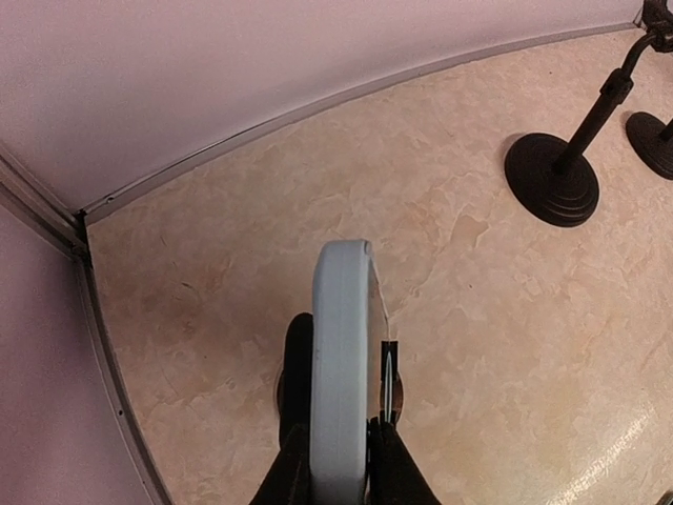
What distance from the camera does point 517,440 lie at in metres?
0.25

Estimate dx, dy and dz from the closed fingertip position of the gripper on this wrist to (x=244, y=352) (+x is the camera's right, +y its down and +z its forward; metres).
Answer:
(-0.075, 0.028, 0.186)

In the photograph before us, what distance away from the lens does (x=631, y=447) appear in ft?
0.76

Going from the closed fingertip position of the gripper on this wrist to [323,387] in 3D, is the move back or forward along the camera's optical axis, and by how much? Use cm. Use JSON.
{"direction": "back", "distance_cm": 2.2}

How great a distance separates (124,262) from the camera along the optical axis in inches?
12.32

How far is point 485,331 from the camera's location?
28.4cm

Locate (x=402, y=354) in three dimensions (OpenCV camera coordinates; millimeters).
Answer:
(50, 78, 279)

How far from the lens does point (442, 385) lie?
268 millimetres

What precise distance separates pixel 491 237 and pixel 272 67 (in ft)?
0.89

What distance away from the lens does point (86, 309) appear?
33.4 centimetres

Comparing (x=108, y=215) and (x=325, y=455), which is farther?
(x=108, y=215)

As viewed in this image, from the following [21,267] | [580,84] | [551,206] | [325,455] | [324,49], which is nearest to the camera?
[325,455]

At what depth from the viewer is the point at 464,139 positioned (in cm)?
36.6

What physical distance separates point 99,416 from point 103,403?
0.02 metres

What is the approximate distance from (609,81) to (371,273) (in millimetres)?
282

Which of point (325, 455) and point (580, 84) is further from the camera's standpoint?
point (580, 84)

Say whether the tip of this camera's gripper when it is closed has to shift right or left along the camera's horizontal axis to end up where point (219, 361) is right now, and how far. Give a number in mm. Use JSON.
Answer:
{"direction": "left", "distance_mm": 95}

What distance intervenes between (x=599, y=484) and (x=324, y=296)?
33.1 centimetres

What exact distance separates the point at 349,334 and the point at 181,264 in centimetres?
27.4

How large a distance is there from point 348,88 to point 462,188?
184 mm

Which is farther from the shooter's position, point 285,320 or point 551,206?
point 551,206

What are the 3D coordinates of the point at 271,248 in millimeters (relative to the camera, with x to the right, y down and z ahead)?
(-57, -4, 317)

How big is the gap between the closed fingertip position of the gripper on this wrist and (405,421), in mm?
186

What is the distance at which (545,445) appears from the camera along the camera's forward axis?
242 millimetres

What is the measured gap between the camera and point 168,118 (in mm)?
327

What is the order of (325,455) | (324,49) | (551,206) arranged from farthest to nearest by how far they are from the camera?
(324,49), (551,206), (325,455)

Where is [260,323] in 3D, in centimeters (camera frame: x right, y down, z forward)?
(-6.2, 5.6, 29.0)
